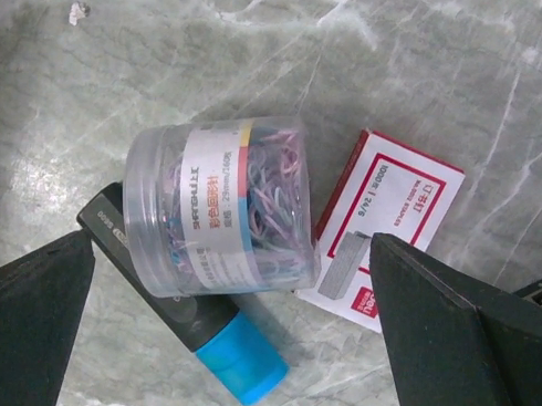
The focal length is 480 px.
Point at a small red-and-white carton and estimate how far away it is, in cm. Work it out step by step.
Location: (395, 191)
Opposite edges: (335, 313), (416, 149)
Apparent size = √((416 − 335)² + (313 − 149)²) = 183 px
True size ≈ 6.8 cm
Distance = focal length × true size / apparent size = 480 × 6.8 / 183 = 17.8 cm
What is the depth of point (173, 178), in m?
0.144
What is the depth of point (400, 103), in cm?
18.2
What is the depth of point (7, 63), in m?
0.198
